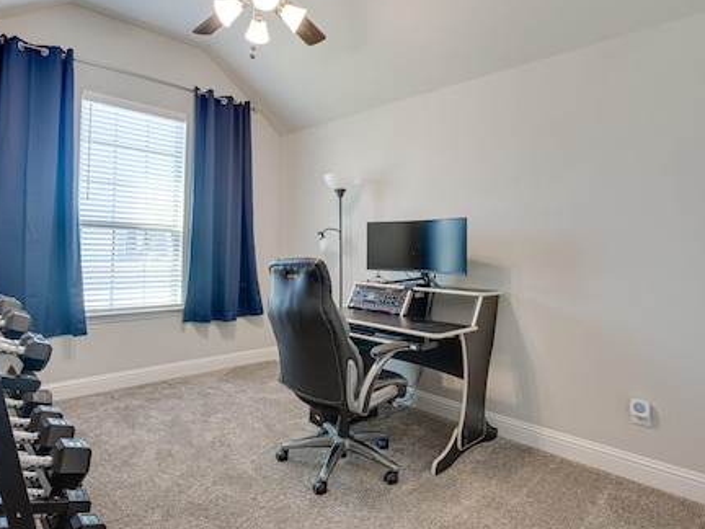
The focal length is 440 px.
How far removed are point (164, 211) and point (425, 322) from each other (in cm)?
251

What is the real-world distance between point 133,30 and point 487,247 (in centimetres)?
338

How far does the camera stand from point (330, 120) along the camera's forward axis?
410 centimetres

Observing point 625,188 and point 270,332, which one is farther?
point 270,332

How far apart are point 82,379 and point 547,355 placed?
335 centimetres

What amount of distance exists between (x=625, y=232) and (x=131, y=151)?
3.62 metres

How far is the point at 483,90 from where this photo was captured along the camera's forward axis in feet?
9.92

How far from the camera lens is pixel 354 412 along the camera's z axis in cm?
221

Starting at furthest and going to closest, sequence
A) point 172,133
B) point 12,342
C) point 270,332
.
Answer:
point 270,332
point 172,133
point 12,342

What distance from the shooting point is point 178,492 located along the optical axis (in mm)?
2128

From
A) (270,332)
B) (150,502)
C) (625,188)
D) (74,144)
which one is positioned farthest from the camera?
(270,332)

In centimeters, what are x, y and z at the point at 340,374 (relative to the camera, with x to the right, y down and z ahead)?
(-7, 52, 213)

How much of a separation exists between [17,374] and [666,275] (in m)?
2.91

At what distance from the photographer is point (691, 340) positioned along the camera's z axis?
234 cm

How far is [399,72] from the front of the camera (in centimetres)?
327

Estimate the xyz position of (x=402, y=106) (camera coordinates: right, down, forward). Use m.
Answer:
(0.39, -1.28, 3.51)

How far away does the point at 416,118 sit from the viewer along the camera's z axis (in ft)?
11.2

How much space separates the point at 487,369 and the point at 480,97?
1824mm

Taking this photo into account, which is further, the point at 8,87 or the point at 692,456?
the point at 8,87

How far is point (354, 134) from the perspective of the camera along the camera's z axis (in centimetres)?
391

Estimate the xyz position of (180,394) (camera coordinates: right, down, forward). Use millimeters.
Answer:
(-1386, 1029, 3463)

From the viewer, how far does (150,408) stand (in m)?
3.13
